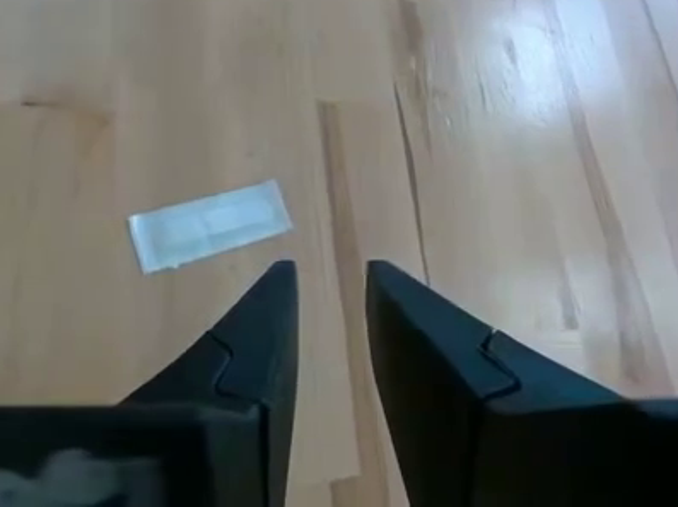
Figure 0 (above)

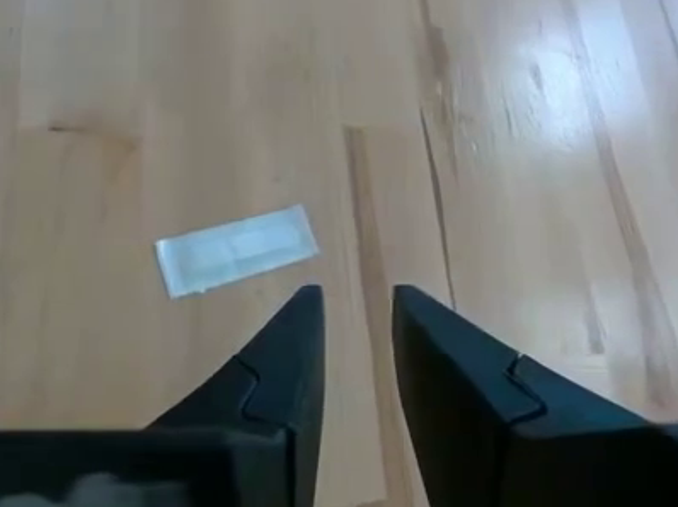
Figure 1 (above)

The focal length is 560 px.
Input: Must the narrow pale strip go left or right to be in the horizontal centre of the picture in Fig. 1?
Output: right
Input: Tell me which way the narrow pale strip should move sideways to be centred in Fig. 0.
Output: right
